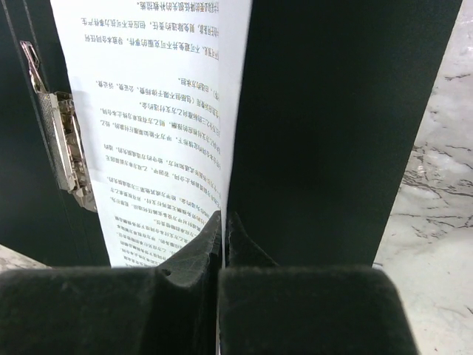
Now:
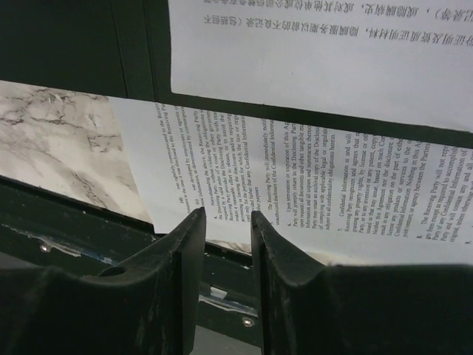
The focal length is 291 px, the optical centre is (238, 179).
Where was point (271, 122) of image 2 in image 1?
hidden
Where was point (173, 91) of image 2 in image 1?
hidden
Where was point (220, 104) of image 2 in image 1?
hidden
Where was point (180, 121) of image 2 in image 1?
hidden
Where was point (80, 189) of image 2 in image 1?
hidden
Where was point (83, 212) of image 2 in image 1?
hidden
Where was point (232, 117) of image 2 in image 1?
hidden
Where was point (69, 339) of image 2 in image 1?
on the gripper
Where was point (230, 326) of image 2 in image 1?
out of view
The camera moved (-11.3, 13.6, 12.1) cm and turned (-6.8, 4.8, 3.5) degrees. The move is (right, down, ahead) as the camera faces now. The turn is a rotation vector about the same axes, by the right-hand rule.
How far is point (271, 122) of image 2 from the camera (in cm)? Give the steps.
Same point in image 1: hidden, so can't triangulate
Depth: about 16.7 cm
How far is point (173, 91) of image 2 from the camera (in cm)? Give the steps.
Same point in image 1: hidden, so can't triangulate
Depth: about 17.3 cm
